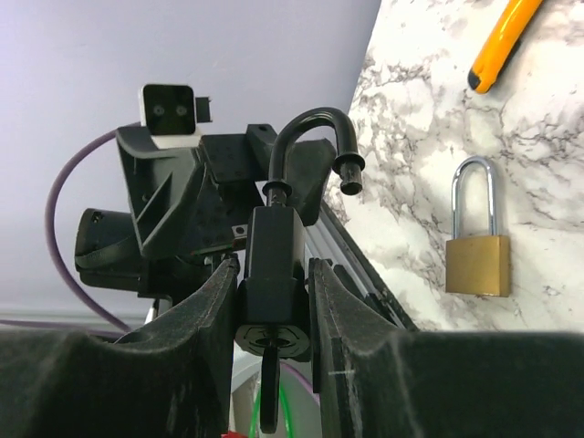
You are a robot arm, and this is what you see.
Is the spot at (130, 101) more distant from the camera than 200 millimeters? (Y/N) Y
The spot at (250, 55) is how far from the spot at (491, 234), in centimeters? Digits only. 44
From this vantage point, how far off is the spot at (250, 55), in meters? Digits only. 0.55
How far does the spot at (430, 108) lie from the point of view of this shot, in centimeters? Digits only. 37
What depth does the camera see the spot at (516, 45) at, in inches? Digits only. 11
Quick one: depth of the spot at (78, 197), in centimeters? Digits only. 60
